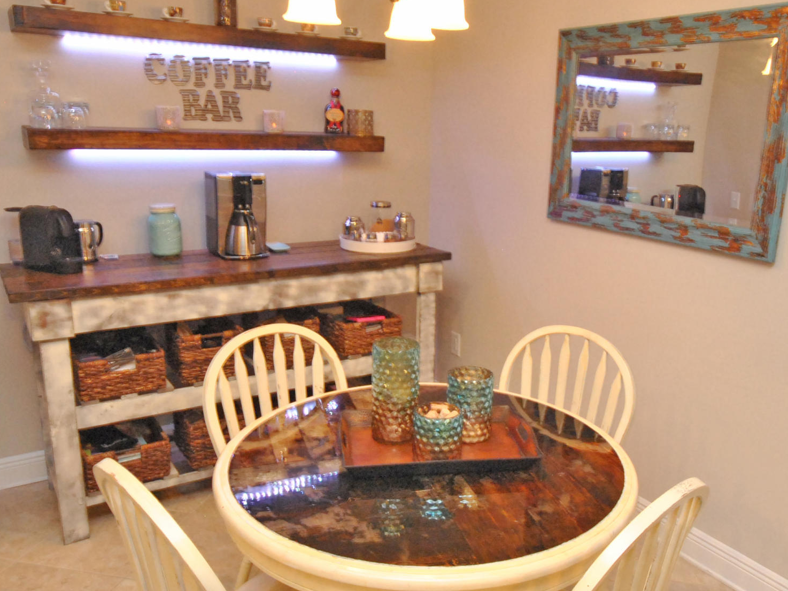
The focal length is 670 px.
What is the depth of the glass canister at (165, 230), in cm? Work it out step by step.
Endpoints: (163, 203), (166, 257)
Real size ≈ 24.3 cm
Size in the image = √((166 − 163)² + (257 − 203)²) = 54 px
Distance = focal length × real size ÷ size in the image = 670 × 24.3 ÷ 54 = 301.5 cm
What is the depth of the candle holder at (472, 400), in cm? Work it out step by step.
Endpoints: (470, 366), (470, 443)
Real size ≈ 21.0 cm
Size in the image = 443 − 366 = 77 px
Distance = focal length × real size ÷ size in the image = 670 × 21.0 ÷ 77 = 182.7 cm
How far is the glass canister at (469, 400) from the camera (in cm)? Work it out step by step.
Endpoints: (469, 366), (469, 443)
Real size ≈ 20.8 cm
Size in the image = 443 − 366 = 77 px
Distance = focal length × real size ÷ size in the image = 670 × 20.8 ÷ 77 = 181.0 cm
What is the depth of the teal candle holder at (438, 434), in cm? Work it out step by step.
Endpoints: (437, 401), (437, 460)
Real size ≈ 14.8 cm
Size in the image = 460 − 401 = 59 px
Distance = focal length × real size ÷ size in the image = 670 × 14.8 ÷ 59 = 168.1 cm
